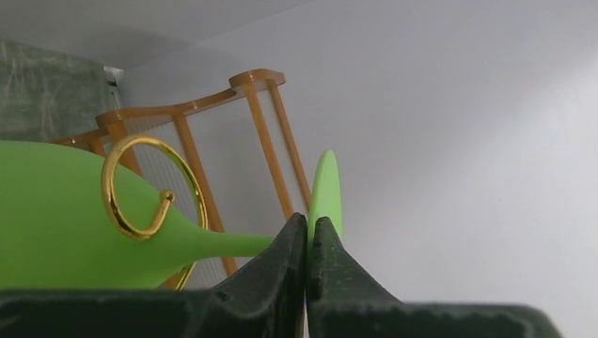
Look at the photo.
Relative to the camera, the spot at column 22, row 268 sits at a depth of 13.9 centimetres.
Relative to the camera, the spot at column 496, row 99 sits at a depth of 57.2 centimetres.
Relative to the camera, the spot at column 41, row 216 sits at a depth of 14.4 centimetres.
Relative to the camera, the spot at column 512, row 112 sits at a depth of 56.8 centimetres.
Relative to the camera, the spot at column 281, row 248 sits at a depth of 10.9 centimetres.
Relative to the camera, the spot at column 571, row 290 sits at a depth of 56.7 centimetres.
